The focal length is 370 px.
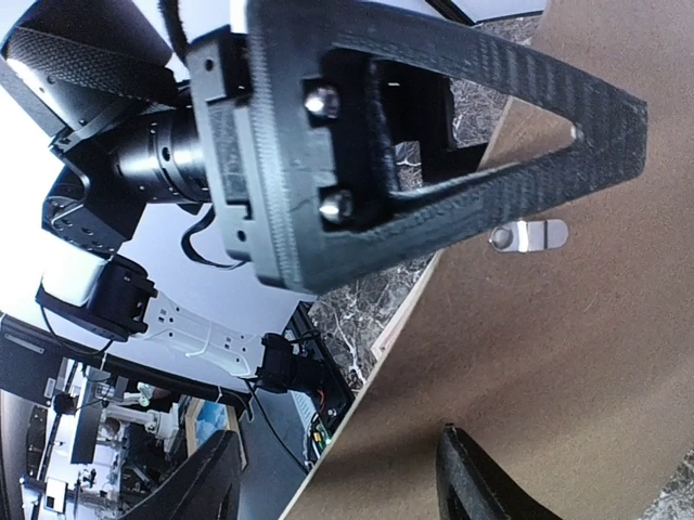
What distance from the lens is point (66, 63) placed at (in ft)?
0.299

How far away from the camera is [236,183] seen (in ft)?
0.295

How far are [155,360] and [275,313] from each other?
29.3 cm

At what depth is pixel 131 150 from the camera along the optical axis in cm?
14.6

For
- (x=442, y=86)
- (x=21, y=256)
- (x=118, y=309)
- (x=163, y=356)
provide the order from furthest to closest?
1. (x=163, y=356)
2. (x=21, y=256)
3. (x=118, y=309)
4. (x=442, y=86)

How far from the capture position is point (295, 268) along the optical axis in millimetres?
81

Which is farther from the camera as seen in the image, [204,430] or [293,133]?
[204,430]

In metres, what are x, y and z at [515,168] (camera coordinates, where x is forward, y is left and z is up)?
(0.064, -0.034, 0.018)

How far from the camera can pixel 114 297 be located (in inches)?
14.79

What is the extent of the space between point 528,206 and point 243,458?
88.1cm

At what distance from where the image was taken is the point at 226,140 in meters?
0.085

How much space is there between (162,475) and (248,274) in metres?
3.051

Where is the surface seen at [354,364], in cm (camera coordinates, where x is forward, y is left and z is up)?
(57.3, -2.6, -16.5)

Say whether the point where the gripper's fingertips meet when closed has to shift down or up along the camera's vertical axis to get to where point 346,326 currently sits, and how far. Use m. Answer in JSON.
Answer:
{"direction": "down", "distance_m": 0.061}

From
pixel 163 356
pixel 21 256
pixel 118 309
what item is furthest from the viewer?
pixel 163 356

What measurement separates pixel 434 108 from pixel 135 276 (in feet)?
1.300

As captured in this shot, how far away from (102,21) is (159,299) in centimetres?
38.4

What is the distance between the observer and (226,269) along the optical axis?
2.337ft

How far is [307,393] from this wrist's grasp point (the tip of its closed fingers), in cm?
55.0

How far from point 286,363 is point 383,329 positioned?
6.33 inches

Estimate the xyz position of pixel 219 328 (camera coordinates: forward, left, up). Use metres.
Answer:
(0.491, 0.163, -0.094)

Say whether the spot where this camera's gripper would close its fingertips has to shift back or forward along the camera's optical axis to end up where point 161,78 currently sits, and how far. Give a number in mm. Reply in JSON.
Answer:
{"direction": "forward", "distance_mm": 25}

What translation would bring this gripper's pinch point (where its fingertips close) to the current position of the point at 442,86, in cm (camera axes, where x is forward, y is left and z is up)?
(3.4, -4.0, 11.9)

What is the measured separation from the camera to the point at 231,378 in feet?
2.688

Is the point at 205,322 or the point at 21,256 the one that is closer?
the point at 205,322

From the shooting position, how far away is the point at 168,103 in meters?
0.124

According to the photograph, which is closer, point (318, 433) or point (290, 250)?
point (290, 250)
